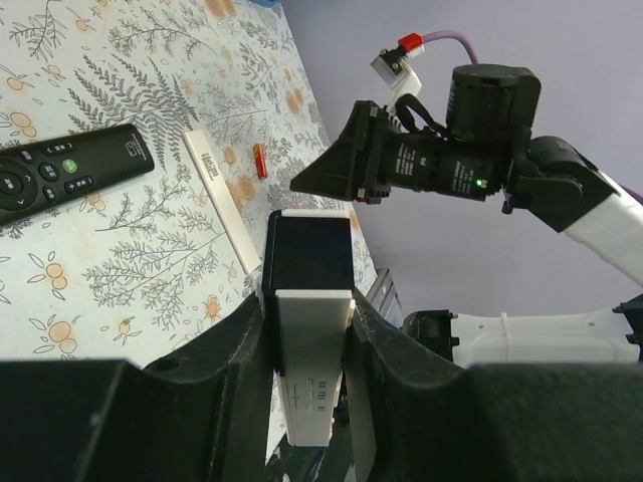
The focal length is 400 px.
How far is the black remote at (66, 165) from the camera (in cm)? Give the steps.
True size ≈ 3.7 cm
Edges: (57, 139), (78, 196)
Size in the image = √((78 − 57)² + (196 − 139)²) = 61 px
Distance = focal length × true size / size in the image = 400 × 3.7 / 61 = 24.3 cm
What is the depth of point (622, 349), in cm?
42.2
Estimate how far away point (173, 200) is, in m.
0.34
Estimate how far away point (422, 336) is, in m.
0.51
